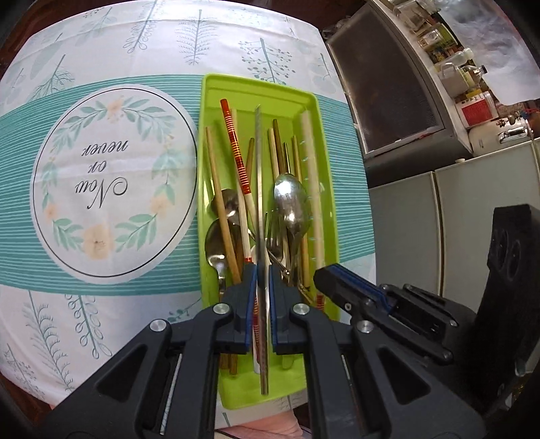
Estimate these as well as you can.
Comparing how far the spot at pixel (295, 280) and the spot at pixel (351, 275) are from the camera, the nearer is the spot at pixel (351, 275).
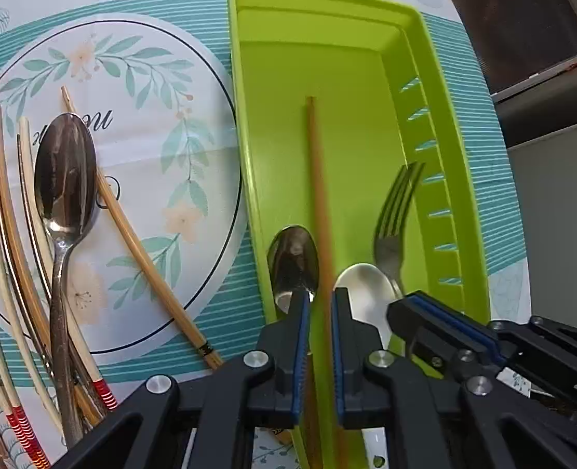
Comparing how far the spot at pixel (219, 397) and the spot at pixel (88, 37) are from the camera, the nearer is the spot at pixel (219, 397).
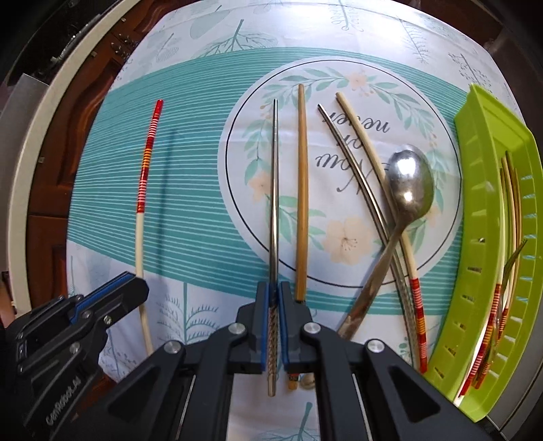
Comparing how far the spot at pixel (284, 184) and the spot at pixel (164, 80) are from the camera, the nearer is the spot at pixel (284, 184).
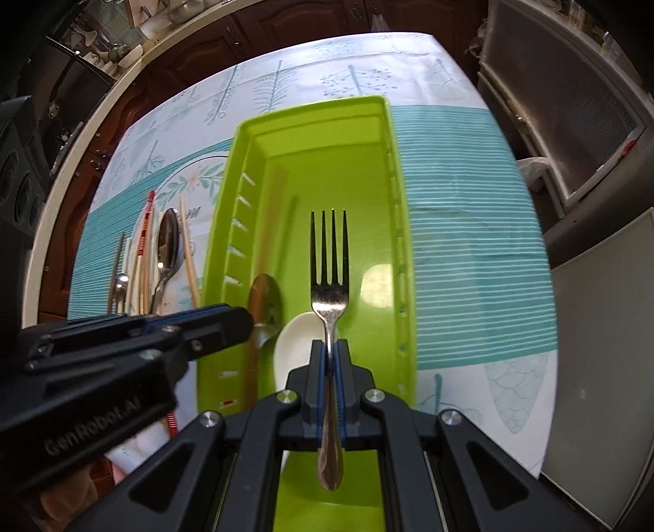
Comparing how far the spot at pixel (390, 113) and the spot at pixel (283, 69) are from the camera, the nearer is the spot at pixel (390, 113).
